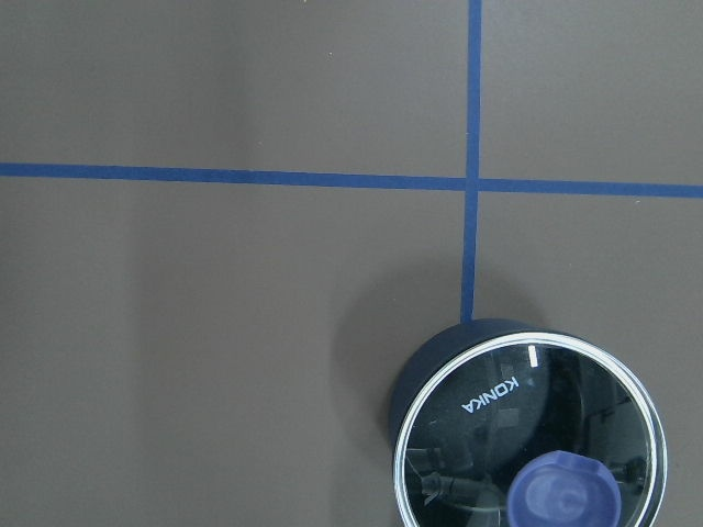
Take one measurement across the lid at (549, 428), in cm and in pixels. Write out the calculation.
Actual span: about 16.9 cm
Edges: (399, 428), (660, 428)
Span in pixels = 660 - 399 = 261 px
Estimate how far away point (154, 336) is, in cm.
40.1
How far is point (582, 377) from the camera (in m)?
0.395
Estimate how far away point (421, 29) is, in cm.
39.6
